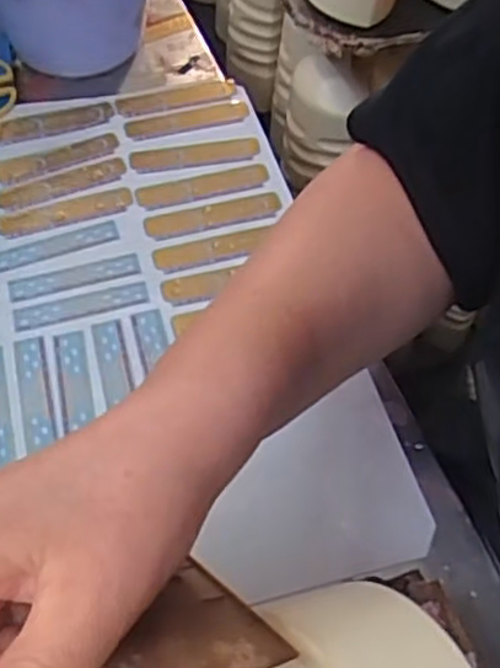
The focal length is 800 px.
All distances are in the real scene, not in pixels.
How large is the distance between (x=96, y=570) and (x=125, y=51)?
1.646ft

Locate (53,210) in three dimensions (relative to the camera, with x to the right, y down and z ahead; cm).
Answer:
(-13.6, -8.5, 54.1)

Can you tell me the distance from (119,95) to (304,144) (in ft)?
0.714

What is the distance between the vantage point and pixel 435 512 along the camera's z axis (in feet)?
1.385

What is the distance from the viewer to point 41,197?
54.6cm

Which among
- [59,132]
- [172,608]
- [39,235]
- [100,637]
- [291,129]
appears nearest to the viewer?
[100,637]

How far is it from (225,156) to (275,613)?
0.370m

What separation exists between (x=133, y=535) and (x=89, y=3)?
1.446ft

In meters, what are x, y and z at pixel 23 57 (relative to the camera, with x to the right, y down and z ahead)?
(-0.182, -0.222, 0.626)

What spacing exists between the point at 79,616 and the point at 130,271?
317 mm

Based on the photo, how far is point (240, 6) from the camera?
89.0 cm

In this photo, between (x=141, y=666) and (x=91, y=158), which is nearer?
(x=141, y=666)

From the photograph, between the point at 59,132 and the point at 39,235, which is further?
the point at 59,132

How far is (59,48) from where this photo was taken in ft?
1.980

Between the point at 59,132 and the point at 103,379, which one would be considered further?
the point at 59,132

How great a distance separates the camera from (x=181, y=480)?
23.9 centimetres

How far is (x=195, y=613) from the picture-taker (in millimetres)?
242

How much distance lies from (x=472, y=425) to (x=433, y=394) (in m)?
0.032

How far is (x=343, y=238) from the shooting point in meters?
0.340

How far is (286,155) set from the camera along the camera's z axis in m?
0.802

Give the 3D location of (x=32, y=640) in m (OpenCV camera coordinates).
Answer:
(-0.059, 0.083, 0.214)

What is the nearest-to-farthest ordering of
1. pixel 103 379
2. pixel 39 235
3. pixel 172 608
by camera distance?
pixel 172 608 < pixel 103 379 < pixel 39 235

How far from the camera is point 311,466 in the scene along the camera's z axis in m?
0.432
